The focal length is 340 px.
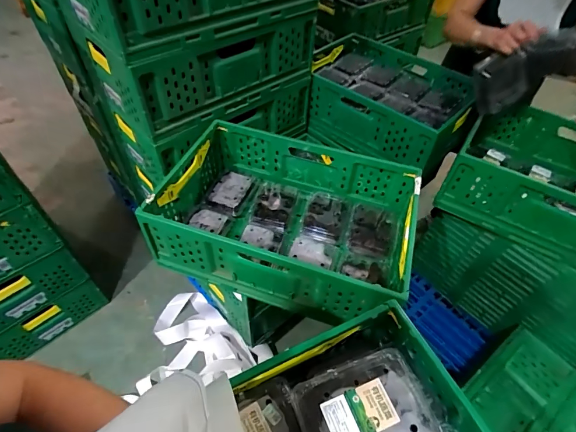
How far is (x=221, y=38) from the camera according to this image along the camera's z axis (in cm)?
82.6

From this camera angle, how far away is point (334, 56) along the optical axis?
52.51 inches

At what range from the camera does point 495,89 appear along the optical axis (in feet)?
2.944

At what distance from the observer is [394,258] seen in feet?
2.909

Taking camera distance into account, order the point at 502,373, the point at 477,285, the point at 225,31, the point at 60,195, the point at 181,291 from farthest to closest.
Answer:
the point at 60,195 → the point at 181,291 → the point at 477,285 → the point at 502,373 → the point at 225,31

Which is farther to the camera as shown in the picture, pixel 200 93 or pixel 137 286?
pixel 137 286

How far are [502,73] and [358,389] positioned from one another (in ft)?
2.902

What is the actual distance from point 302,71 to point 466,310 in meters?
1.045

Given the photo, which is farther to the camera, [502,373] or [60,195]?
[60,195]

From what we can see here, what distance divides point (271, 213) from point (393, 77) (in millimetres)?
721

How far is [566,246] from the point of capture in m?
0.909

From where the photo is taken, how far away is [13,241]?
93.1 cm

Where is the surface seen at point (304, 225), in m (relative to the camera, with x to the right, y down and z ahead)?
(0.044, 0.025, 0.921)

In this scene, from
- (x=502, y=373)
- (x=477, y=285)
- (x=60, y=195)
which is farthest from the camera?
(x=60, y=195)

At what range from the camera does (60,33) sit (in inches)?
37.59

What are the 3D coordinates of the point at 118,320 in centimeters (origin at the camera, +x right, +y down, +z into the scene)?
(-64.3, 39.7, 127.6)

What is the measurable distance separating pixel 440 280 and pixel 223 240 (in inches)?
37.19

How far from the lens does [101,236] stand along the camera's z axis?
1.622 meters

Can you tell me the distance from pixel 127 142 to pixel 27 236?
1.269 feet

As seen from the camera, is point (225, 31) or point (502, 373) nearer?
point (225, 31)

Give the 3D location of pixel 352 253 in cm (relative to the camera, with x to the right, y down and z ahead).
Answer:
(16.7, 9.8, 87.4)

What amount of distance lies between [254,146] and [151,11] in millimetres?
408

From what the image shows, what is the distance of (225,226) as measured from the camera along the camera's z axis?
935mm
